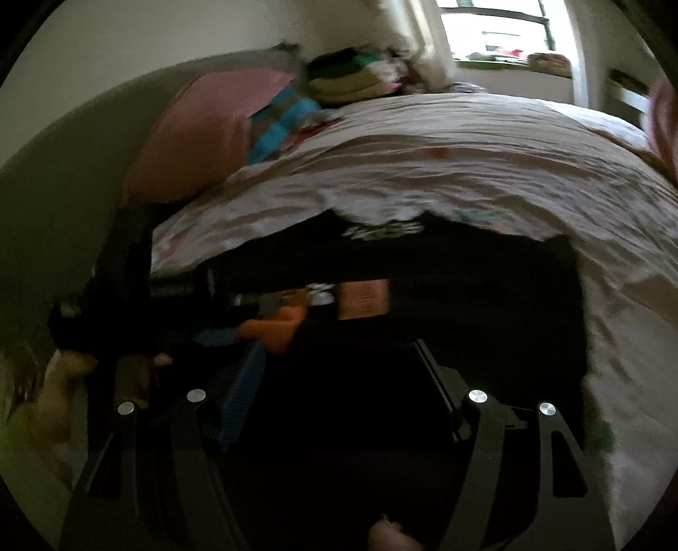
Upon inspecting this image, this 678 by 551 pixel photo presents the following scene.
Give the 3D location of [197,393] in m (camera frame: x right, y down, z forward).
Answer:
(-0.046, 0.039, 0.071)

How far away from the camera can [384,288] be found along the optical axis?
241 millimetres

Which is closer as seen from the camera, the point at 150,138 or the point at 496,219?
the point at 496,219

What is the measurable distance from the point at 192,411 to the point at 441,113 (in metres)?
1.042

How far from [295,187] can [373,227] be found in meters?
0.246

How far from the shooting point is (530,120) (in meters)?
0.567

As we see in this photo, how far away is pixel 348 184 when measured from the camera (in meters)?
0.441

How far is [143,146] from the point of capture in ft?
1.958

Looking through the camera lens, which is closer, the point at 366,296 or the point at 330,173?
the point at 366,296

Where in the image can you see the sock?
(280,326)

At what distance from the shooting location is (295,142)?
0.747 m

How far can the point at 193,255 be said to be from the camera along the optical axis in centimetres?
42.6

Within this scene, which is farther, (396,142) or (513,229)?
(396,142)

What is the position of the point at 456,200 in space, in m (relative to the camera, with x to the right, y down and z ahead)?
(0.169, -0.110, 0.330)

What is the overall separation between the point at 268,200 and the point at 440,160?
13.43 inches

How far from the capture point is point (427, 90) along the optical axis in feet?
5.679

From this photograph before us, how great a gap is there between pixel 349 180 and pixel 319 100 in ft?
4.732

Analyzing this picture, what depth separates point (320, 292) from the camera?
0.256m
